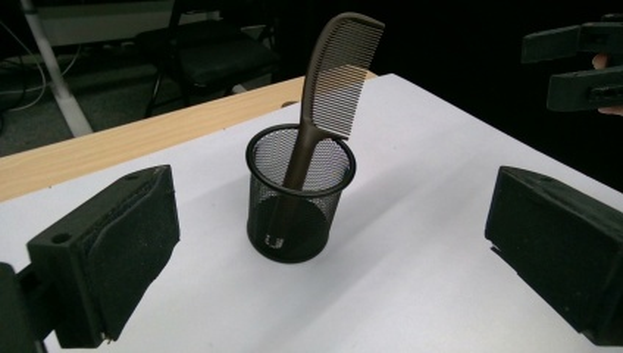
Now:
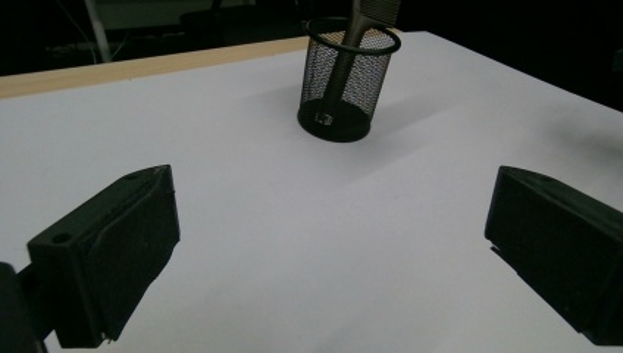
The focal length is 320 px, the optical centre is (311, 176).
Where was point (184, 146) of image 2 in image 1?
hidden
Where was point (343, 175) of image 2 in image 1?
[296, 316]
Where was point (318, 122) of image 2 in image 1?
[268, 245]
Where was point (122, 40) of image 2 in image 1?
[75, 52]
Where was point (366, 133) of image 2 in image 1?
[323, 246]
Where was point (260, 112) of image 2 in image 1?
[206, 224]
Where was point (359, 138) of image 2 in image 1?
[315, 255]
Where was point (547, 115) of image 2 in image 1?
hidden
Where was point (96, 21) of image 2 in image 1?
[41, 39]
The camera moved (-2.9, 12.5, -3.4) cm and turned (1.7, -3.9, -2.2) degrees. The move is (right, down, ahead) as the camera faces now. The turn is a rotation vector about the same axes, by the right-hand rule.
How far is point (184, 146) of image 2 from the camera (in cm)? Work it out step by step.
Match in image 1: hidden, so can't triangulate
Depth by eye ≈ 29.6 cm
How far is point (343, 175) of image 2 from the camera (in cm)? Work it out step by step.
Match in image 1: (296, 316)
Lens distortion: small
Without the rotation = (296, 316) rotated by (-1.7, 3.9, 2.2) degrees = (312, 327)
Shift in y = 327 - 175 = 152 px
Pixels from centre = 327 - 176 = 151 px
Depth = (focal length * move down - pixels from centre * move ahead) / shift = (320 * 12.5 - 151 * (-3.4)) / 152 = (4000 - (-513.4)) / 152 = 4513.4 / 152 = 29.7 cm
